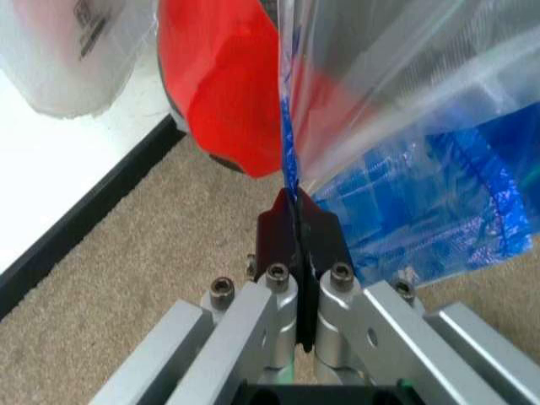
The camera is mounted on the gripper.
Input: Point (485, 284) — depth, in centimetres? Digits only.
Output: 41.3
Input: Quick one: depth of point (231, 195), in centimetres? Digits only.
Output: 46.1
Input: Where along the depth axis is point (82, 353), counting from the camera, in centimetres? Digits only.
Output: 37.6
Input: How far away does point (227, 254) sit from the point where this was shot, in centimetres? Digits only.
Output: 42.8
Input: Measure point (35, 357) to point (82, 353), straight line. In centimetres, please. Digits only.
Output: 6.2
